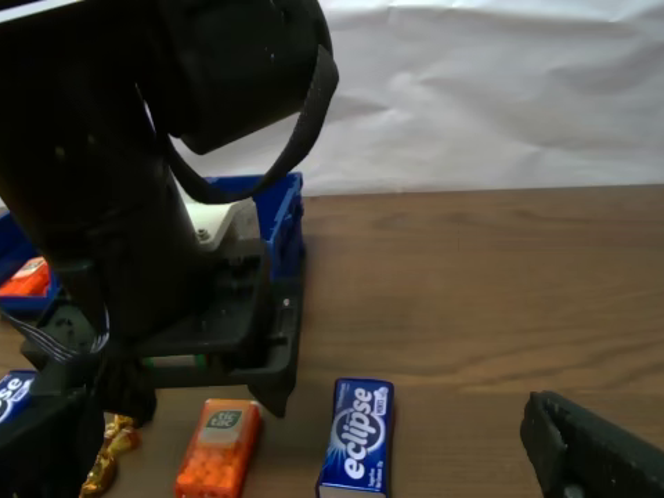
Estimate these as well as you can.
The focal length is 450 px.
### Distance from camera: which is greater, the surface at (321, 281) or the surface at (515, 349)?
the surface at (321, 281)

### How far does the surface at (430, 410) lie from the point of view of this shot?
30.3 centimetres

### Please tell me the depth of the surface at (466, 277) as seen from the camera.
43.4 centimetres

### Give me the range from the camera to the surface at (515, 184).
59.7 centimetres

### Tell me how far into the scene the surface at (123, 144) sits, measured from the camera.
14.5 centimetres

